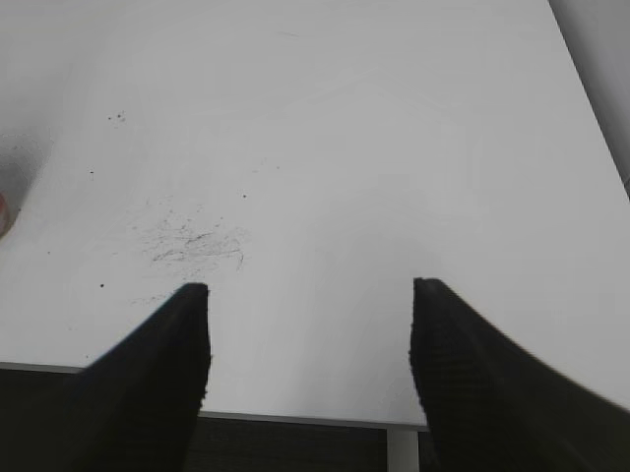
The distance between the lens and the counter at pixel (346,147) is 0.485 metres.
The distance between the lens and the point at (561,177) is 0.465 metres.
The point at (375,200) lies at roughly 0.446 metres from the camera.
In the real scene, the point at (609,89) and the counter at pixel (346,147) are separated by 0.321 metres, point to point.
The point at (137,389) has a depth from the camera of 0.075 metres.
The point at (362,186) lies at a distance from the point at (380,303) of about 0.121 metres.
